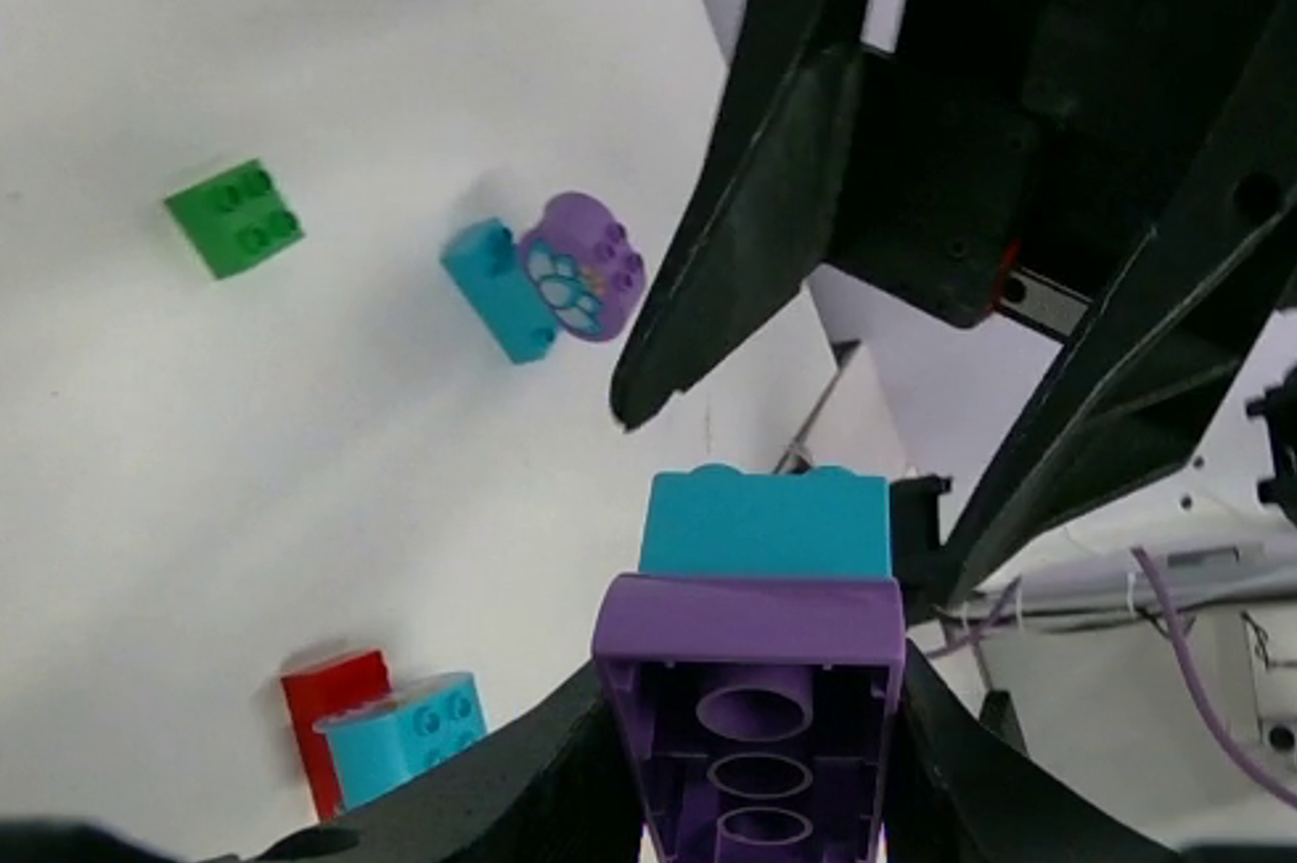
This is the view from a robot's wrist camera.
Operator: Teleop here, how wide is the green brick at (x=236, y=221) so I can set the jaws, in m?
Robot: Side to side, the width of the green brick at (x=236, y=221) is about 0.034m.
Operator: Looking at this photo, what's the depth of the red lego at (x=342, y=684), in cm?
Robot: The z-distance from the camera to the red lego at (x=342, y=684) is 38.4cm.
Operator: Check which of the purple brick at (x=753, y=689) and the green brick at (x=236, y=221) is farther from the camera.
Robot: Between the purple brick at (x=753, y=689) and the green brick at (x=236, y=221), the one lying at greater depth is the green brick.
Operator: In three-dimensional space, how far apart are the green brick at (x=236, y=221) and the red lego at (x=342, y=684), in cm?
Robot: The vector from the green brick at (x=236, y=221) to the red lego at (x=342, y=684) has a length of 17.2cm.
